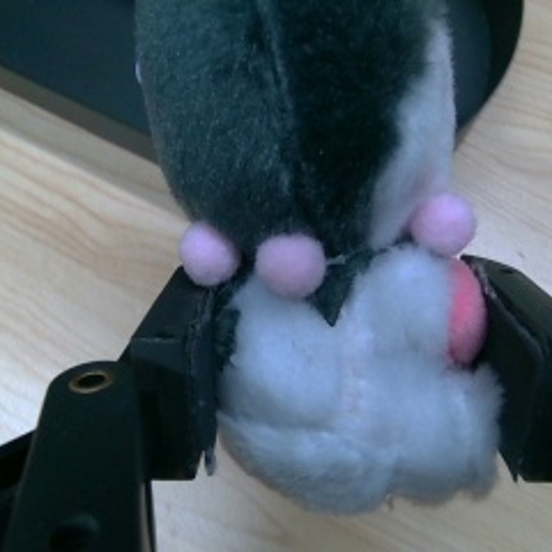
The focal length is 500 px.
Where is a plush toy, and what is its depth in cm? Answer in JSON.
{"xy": [297, 86], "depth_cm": 6.6}
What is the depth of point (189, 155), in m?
0.073
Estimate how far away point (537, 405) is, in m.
0.074
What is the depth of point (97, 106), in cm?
19.7
